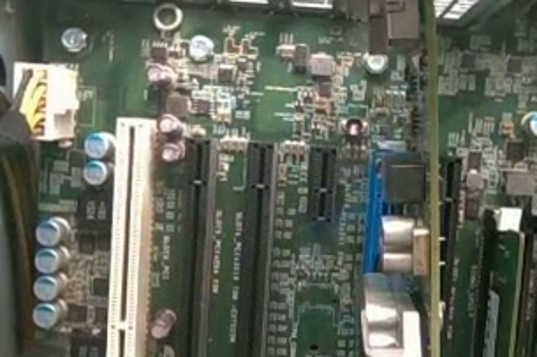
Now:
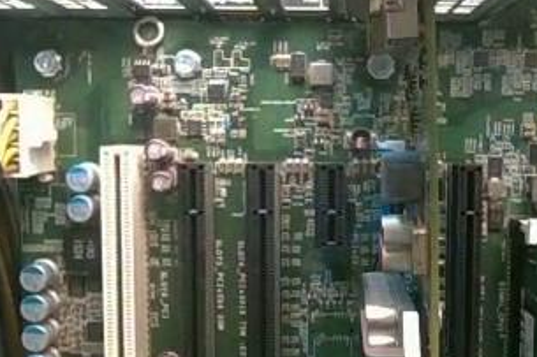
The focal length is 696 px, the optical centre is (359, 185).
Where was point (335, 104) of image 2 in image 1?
[332, 94]
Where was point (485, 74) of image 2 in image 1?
[470, 75]
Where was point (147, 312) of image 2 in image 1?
[149, 272]
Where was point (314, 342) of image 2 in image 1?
[299, 309]
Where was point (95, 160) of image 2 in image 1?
[112, 131]
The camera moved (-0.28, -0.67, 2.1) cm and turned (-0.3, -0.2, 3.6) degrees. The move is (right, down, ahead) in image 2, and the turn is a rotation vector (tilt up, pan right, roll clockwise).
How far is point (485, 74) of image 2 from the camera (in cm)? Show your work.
Same point in image 1: (470, 75)
Lens distortion: small
With the camera's turn undone = (470, 75) rotated by (0.3, 0.2, -3.6) degrees = (465, 64)
Parallax in x = 465 - 485 = -20 px
Pixels from centre = 465 - 359 = 106 px
Depth = (focal length × move right - pixels from centre × move ahead) / parallax = (696 × (-0.28) - 106 × 2.1) / (-20) = (-194.88 - 222.6) / (-20) = -417.48 / (-20) = 20.9 cm
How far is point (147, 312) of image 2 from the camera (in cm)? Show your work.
Same point in image 1: (149, 272)
Lens distortion: small
With the camera's turn undone = (149, 272) rotated by (0.3, 0.2, -3.6) degrees = (158, 281)
Parallax in y = 281 - 312 = -31 px
Pixels from centre = 281 - 185 = 96 px
Depth = (focal length × move down - pixels from centre × move ahead) / parallax = (696 × (-0.67) - 96 × 2.1) / (-31) = (-466.32 - 201.6) / (-31) = -667.92 / (-31) = 21.5 cm
